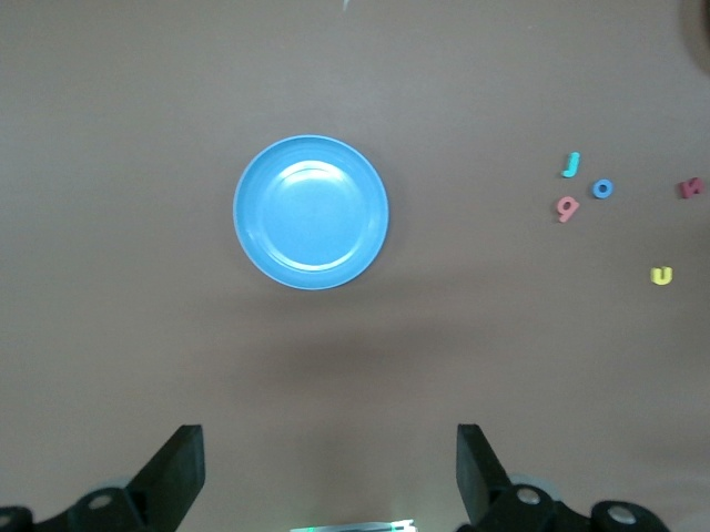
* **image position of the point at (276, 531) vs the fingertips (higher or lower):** lower
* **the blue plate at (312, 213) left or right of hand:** left
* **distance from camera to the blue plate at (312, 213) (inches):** 22
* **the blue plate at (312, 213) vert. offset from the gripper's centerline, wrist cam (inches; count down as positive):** -4
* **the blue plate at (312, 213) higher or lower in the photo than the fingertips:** higher
